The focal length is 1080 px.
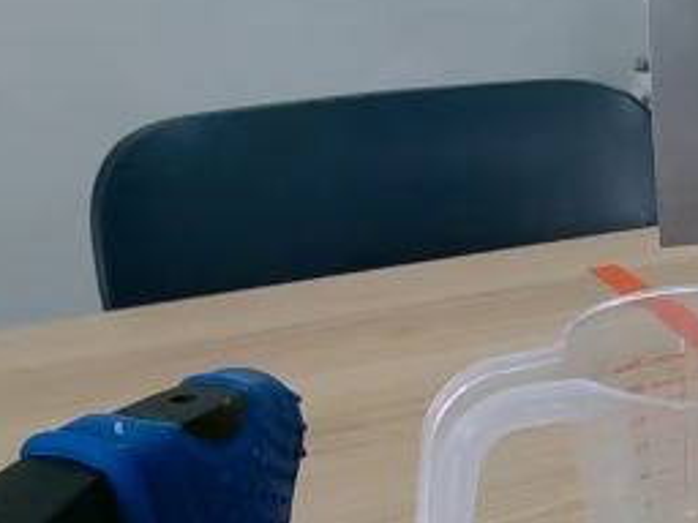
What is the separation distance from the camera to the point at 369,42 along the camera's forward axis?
4.944 ft

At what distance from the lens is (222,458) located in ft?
0.34

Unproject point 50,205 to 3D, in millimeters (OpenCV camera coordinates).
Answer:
(-321, -55, 1290)

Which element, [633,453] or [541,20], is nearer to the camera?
[633,453]

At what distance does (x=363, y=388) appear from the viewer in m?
0.52

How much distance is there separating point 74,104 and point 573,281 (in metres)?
0.81

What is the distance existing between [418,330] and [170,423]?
1.582ft

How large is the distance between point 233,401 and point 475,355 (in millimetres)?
436

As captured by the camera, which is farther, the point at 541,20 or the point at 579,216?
the point at 541,20

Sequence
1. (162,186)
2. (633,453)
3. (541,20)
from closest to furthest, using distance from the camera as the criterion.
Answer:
(633,453) → (162,186) → (541,20)

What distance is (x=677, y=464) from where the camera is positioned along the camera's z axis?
0.27 metres

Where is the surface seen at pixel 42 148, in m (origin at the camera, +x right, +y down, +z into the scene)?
(-0.323, -0.116, 1.279)

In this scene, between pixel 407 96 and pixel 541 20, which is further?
pixel 541 20

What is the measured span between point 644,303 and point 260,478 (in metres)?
0.25

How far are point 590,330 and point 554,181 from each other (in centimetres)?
52.6

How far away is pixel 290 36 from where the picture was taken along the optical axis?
1.43 meters

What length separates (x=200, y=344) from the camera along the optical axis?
59.3cm

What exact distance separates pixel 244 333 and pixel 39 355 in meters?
0.11

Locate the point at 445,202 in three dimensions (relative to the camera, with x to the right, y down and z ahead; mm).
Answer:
(74, -43, 826)

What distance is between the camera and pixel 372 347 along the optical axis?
56.1 centimetres

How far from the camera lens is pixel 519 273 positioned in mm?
652

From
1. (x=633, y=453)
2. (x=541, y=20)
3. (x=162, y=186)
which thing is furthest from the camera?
(x=541, y=20)

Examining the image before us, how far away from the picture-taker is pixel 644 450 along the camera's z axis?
0.27 metres
